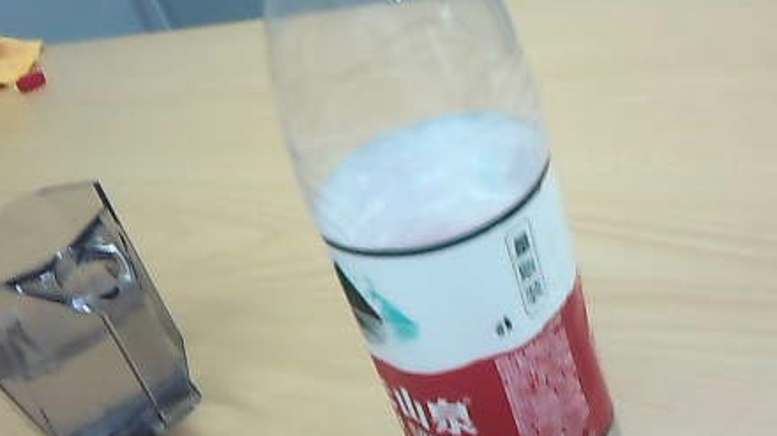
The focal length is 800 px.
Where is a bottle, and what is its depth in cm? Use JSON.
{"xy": [405, 92], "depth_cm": 17.0}
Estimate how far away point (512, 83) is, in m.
0.18
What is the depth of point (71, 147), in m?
0.73
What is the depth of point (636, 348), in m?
0.31
